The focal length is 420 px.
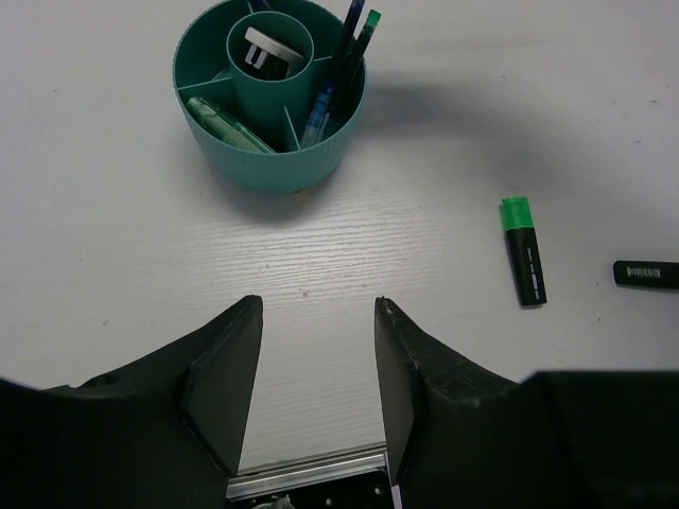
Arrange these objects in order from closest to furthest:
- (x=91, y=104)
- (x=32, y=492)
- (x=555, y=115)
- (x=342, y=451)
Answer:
(x=32, y=492) → (x=342, y=451) → (x=91, y=104) → (x=555, y=115)

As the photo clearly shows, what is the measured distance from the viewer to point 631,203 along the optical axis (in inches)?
16.97

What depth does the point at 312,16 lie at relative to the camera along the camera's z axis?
1.137 feet

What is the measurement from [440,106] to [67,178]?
0.373 meters

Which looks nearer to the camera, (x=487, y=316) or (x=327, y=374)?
(x=327, y=374)

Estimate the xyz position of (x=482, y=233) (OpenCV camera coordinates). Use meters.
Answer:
(0.147, -0.024, 0.405)

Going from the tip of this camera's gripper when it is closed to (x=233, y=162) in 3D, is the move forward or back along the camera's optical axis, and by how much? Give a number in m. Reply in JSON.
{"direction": "forward", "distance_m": 0.169}

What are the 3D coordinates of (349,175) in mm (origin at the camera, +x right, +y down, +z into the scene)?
(18, -81, 407)

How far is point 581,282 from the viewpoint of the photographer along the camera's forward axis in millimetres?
402

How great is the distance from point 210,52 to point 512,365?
1.264 feet

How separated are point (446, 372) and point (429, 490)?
21 millimetres

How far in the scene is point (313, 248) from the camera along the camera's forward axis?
1.263 feet

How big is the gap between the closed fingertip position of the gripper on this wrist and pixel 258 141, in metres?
0.211

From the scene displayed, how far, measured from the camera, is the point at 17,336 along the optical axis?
0.341 meters

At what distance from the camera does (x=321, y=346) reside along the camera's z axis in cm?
36.4

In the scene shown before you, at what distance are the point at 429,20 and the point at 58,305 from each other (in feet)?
1.559

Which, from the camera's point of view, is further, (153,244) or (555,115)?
(555,115)

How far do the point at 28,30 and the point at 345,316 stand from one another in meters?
0.426

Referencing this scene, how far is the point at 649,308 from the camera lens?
1.321 feet

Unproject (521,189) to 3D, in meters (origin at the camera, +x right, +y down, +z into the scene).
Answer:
(0.194, -0.071, 0.422)

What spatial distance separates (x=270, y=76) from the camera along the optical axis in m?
0.303

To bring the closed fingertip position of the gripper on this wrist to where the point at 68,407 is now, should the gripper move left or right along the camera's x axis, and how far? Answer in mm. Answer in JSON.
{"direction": "left", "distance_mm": 23}

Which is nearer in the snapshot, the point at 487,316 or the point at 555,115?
the point at 487,316

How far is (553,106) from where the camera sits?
0.453 metres

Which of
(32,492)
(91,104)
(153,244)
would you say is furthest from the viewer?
(91,104)

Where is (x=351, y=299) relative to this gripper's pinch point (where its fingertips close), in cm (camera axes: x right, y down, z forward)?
(2.4, 2.0, 22.7)

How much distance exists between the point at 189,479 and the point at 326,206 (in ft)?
1.088
